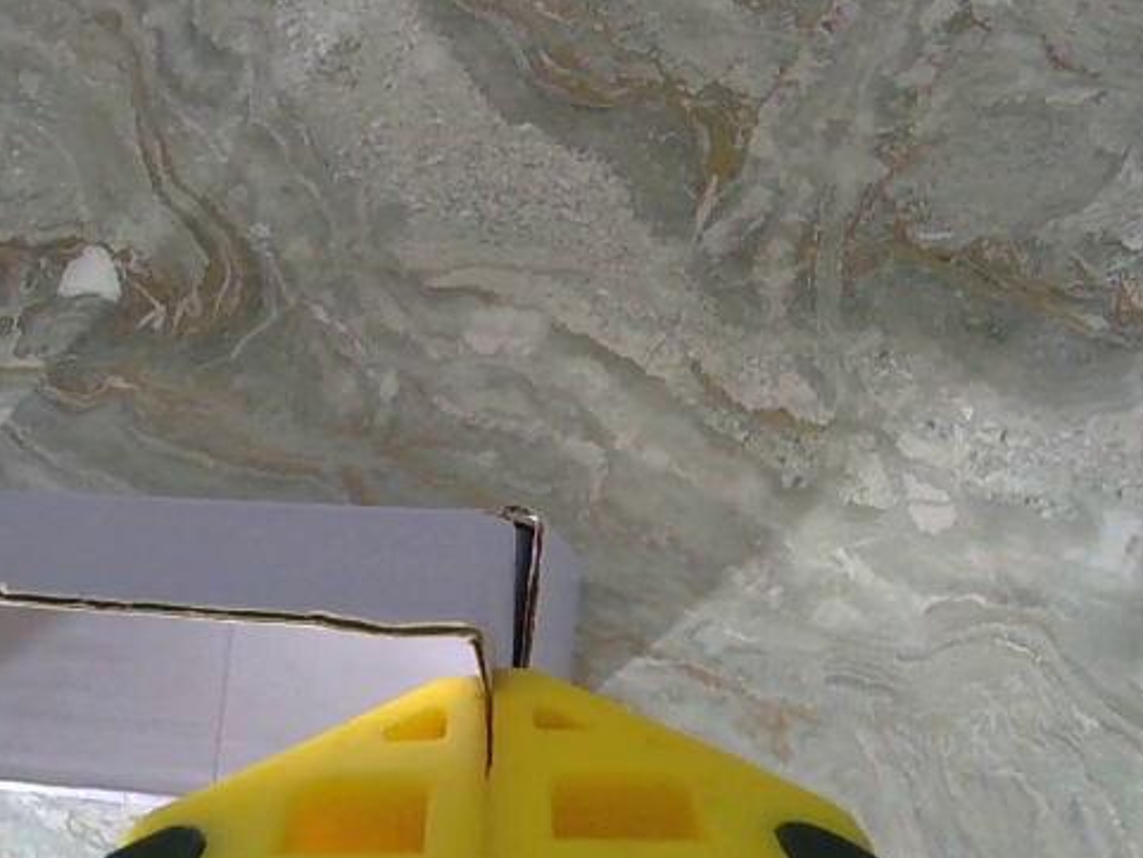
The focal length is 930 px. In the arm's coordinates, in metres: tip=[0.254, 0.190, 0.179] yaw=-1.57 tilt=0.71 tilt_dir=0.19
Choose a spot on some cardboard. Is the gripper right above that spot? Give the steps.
Cardboard: pixel (124, 645)
Spot straight below the gripper: (583, 656)
Gap right in the picture ≈ -0.052 m
Gap up in the picture ≈ 0.008 m
Picture right, in the arm's axes = (cos(yaw), sin(yaw)) = (cos(-1.57), sin(-1.57)) = (0.001, -1.000)
Picture up, in the arm's axes = (-sin(yaw), cos(yaw)) = (1.000, 0.001)
Move = gap right * picture right + gap up * picture up = -0.052 * (0.001, -1.000) + 0.008 * (1.000, 0.001) = (0.008, 0.052) m
Target = tip + move = (0.254, 0.190) + (0.008, 0.052) = (0.262, 0.242) m
Distance to move = sqrt(0.008^2 + 0.052^2) = 0.053 m
Lined up (within 0.02 m)? 0.053 >= 0.02, so no
